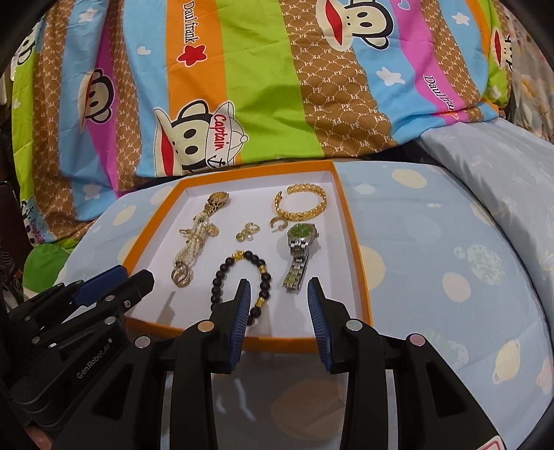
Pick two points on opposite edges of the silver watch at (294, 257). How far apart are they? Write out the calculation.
Real size ≈ 5.6 cm
Opposite edges: (284, 287), (306, 223)
Size in the image = √((306 − 284)² + (287 − 223)²) = 68 px
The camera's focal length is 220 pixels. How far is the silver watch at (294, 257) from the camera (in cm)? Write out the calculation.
Distance = focal length × real size ÷ size in the image = 220 × 5.6 ÷ 68 = 18.1 cm
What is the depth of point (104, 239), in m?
0.27
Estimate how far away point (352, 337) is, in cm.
7.0
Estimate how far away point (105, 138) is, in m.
0.42
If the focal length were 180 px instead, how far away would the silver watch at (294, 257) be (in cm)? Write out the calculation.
Distance = focal length × real size ÷ size in the image = 180 × 5.6 ÷ 68 = 14.8 cm
